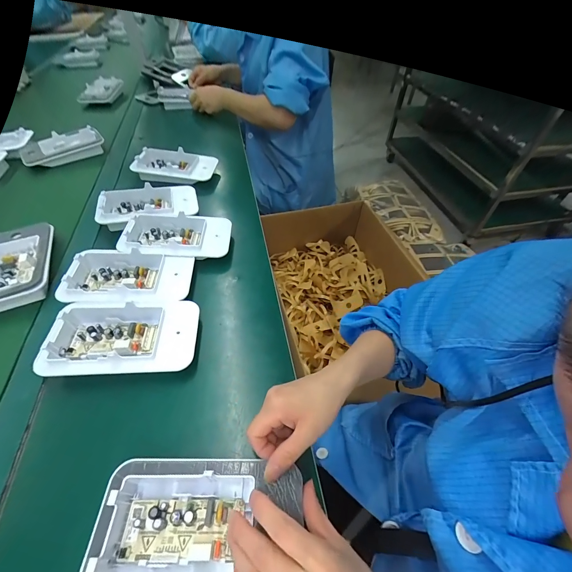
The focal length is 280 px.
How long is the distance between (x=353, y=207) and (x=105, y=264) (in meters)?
0.822

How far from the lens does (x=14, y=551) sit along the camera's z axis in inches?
9.99

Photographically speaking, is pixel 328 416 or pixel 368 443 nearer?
pixel 328 416

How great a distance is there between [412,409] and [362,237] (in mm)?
845

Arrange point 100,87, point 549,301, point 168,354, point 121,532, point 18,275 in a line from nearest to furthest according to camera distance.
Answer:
1. point 549,301
2. point 121,532
3. point 168,354
4. point 18,275
5. point 100,87

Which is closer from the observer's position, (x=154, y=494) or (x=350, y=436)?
(x=154, y=494)

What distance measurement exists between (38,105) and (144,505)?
53.46 inches

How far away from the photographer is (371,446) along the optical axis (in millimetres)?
445

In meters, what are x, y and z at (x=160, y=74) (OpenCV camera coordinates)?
(-0.474, -0.802, 1.065)

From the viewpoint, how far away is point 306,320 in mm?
916

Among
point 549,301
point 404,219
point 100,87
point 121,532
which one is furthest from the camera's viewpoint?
point 404,219

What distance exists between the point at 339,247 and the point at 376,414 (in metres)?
0.712

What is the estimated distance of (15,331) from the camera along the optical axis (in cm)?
43.0

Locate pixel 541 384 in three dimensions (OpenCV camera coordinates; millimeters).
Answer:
(175, 67, 192)

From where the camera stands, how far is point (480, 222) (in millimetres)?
1655

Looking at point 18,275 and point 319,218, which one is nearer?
point 18,275

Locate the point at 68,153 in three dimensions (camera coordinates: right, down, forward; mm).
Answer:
(-532, -324, 689)

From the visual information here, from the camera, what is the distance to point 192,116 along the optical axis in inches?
36.49

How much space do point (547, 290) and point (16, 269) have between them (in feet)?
2.162

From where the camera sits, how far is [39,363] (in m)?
0.320

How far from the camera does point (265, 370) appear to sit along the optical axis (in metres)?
0.386

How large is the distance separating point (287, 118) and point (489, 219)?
1422 millimetres

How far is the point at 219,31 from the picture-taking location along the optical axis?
1240mm
